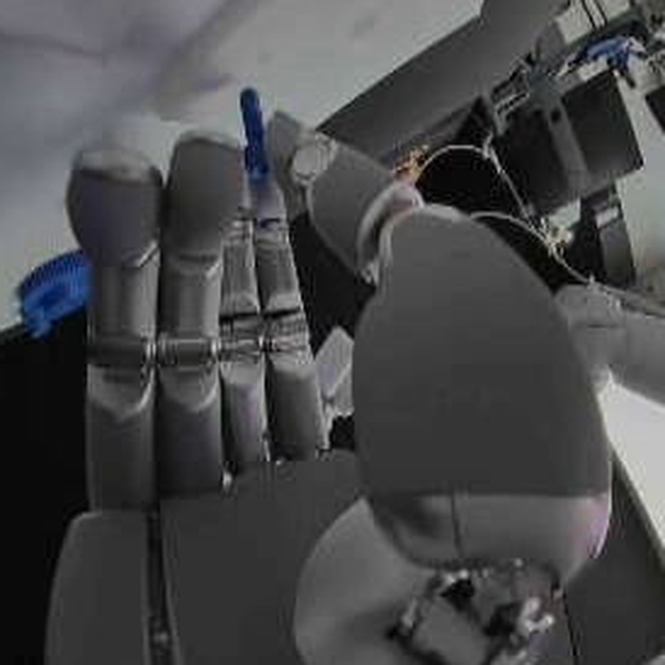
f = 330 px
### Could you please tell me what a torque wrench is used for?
A torque wrench is used to tighten a nut or bolt to a specific torque.

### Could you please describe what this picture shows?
A grey robotic hand with jointed fingers fills much of the view, with blue objects near its fingers and dark equipment with wires in the background.

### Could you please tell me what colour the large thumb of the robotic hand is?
Dark grey

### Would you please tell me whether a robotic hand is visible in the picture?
Yes, a robotic hand is visible in the picture.

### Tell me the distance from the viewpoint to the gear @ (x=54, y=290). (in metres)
0.170

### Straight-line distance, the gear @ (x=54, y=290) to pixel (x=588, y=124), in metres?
1.295

